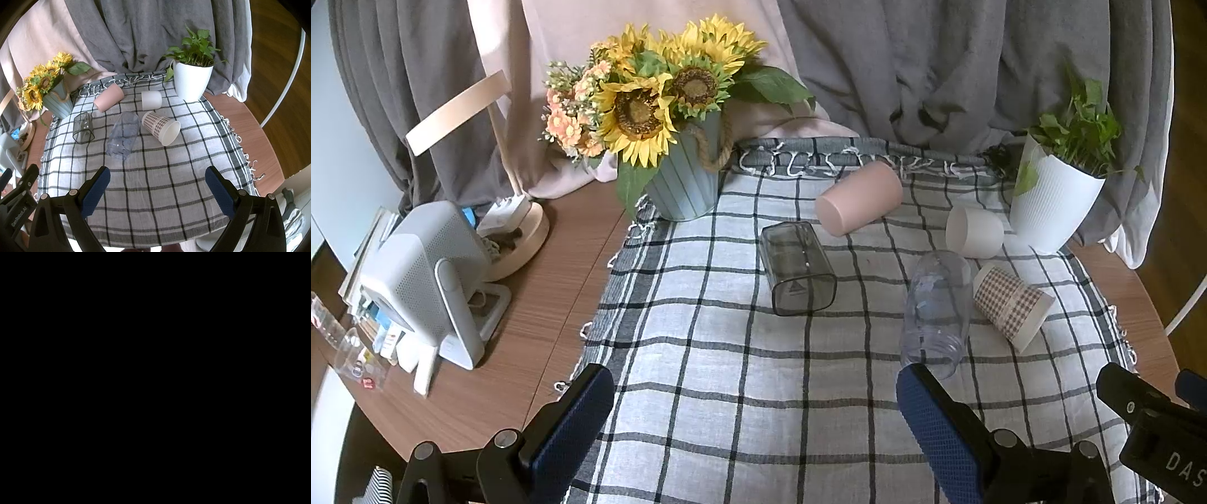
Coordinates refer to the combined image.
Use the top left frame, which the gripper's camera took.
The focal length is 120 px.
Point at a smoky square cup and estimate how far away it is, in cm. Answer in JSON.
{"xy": [83, 130], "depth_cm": 37.3}
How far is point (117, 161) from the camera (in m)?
0.308
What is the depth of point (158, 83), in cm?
50.5
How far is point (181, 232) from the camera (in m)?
0.196
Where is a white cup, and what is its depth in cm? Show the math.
Pixel: (151, 100)
Edges: (141, 100), (161, 99)
Size in the image = √((161 − 141)² + (100 − 99)²) = 20 px
Real size ≈ 6.5 cm
Distance = focal length × real size / size in the image = 120 × 6.5 / 20 = 39.0 cm
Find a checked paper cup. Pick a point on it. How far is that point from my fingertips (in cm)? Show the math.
Where the fingertips would meet: at (158, 166), depth ≈ 12.9 cm
Checked paper cup: at (161, 128), depth ≈ 29.0 cm
Forward = object depth − fingertip depth = 29.0 − 12.9 = 16.1 cm
Right of the fingertips ≈ 1.0 cm
Down from the fingertips ≈ -4.8 cm
Total distance = √(forward² + right² + down²) = √(16.1² + 1.0² + (-4.8)²) = 16.8 cm
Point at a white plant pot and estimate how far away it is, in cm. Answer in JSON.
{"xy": [191, 83], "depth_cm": 36.1}
